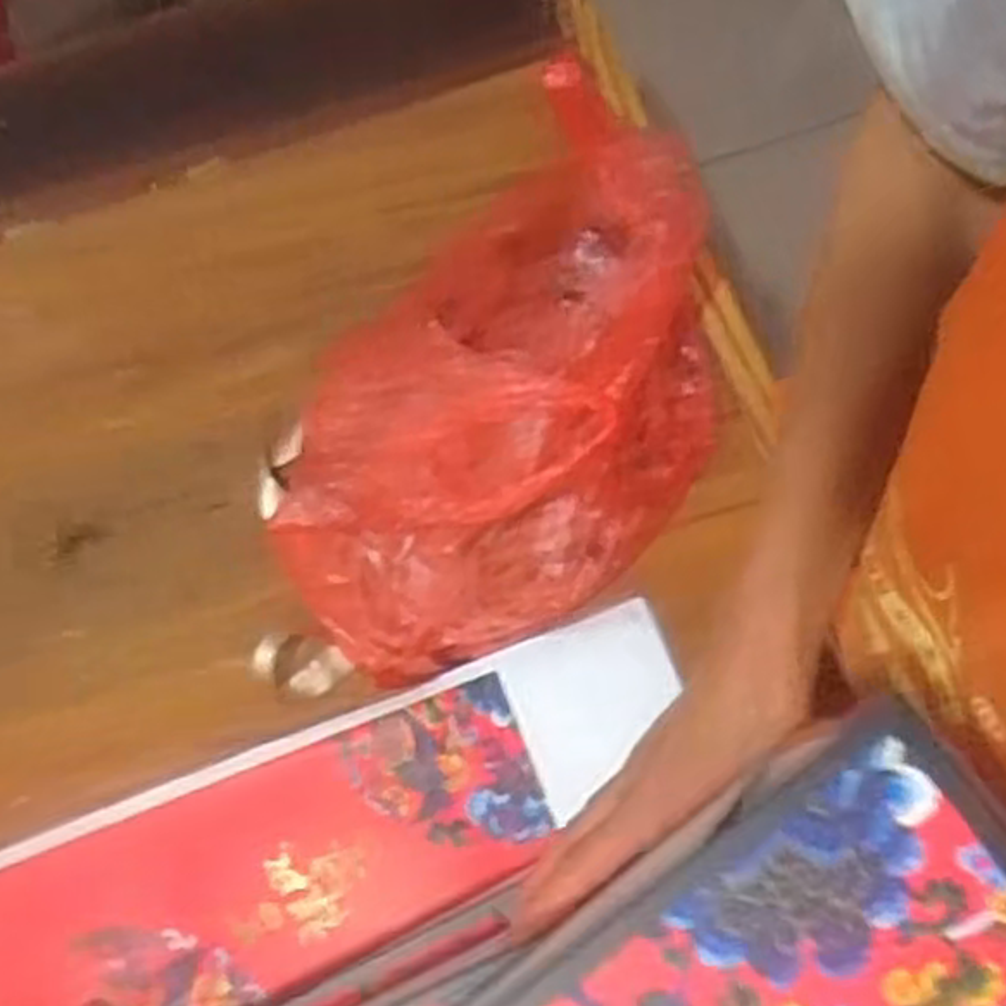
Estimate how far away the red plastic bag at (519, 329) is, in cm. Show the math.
Edge pixels: (689, 162), (336, 646)
True size ≈ 32.8 cm
Size in pixels = √((689 − 336)² + (646 − 162)²) = 599 px
Focal length ≈ 1220 px
Depth = focal length × true size ÷ size in pixels = 1220 × 32.8 ÷ 599 = 66.8 cm
